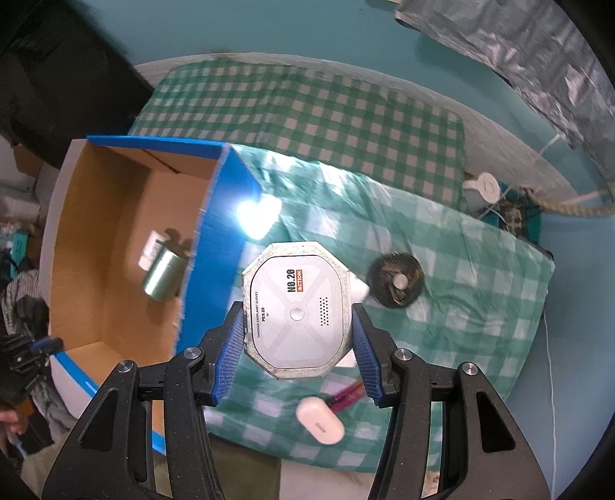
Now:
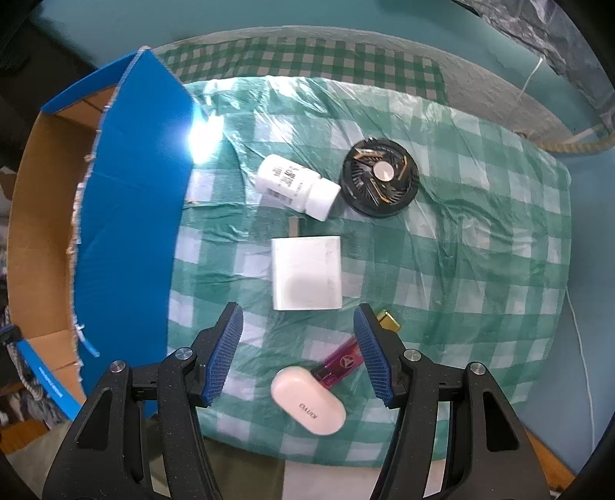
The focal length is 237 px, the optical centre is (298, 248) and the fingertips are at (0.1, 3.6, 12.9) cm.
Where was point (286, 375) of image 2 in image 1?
[307, 402]
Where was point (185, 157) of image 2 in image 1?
[243, 231]
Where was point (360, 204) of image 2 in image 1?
[379, 297]
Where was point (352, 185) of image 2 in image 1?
[376, 283]
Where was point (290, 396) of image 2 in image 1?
[309, 417]
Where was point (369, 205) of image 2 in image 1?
[385, 300]
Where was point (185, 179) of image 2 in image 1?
[244, 252]
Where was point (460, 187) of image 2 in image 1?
[453, 285]
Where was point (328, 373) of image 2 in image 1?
[336, 403]
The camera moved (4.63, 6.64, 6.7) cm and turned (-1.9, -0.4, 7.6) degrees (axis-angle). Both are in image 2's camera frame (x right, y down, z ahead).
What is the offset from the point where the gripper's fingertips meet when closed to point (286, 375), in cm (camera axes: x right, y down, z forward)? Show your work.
In image 1: (307, 402)
Lens distortion: too large to triangulate
Depth ~ 16.7 cm
Right of the camera ~ -0.9 cm
Down from the camera ~ 9.9 cm
Offset = (right, down, depth) - fingertips = (-0.9, 9.9, 16.7) - (0.1, 3.6, 12.9) = (-1.0, 6.3, 3.8) cm
Is that point where the fingertips would close? no
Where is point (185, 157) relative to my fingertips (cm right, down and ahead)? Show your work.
In image 1: (243, 231)
Lens distortion: too large to triangulate
Depth ~ 18.2 cm
Right of the camera ~ -10.0 cm
Down from the camera ~ -8.0 cm
Offset = (right, down, depth) - fingertips = (-10.0, -8.0, 18.2) - (0.1, 3.6, 12.9) = (-10.1, -11.6, 5.3) cm
Is that point where the fingertips would close? no
